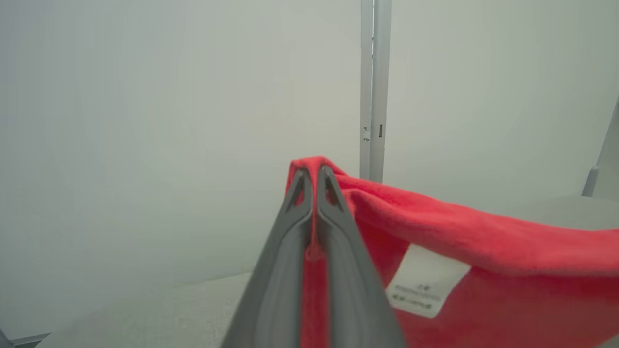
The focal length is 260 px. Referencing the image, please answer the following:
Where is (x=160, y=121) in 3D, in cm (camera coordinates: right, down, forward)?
(-31.1, -11.0, 51.4)

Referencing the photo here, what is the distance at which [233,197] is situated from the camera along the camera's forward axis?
61.7cm

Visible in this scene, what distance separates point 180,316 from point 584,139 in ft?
4.17

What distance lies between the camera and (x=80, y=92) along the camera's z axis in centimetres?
45.7

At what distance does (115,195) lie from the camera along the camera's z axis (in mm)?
544

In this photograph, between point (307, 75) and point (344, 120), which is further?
point (344, 120)

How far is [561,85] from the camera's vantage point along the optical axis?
0.73 metres

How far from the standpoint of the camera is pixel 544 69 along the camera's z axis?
0.69 m

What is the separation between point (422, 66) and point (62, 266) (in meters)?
1.00

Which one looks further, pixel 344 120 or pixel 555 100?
pixel 555 100

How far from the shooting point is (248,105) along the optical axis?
0.55 meters

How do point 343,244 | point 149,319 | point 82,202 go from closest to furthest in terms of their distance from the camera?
1. point 343,244
2. point 149,319
3. point 82,202

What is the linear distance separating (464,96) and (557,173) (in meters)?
0.55

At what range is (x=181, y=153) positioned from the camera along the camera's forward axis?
0.55m

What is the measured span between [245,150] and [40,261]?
1.795ft

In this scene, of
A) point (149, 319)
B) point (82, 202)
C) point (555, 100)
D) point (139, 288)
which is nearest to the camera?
point (149, 319)

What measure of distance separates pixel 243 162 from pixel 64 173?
0.37 meters

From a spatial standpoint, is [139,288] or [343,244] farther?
[139,288]

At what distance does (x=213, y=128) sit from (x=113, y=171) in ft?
0.76

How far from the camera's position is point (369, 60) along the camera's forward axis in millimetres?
573

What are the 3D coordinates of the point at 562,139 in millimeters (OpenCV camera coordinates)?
(852, -114, 817)

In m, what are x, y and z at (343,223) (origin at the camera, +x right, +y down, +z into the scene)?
(0.011, 0.015, 0.079)

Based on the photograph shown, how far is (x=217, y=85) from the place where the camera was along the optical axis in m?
0.52
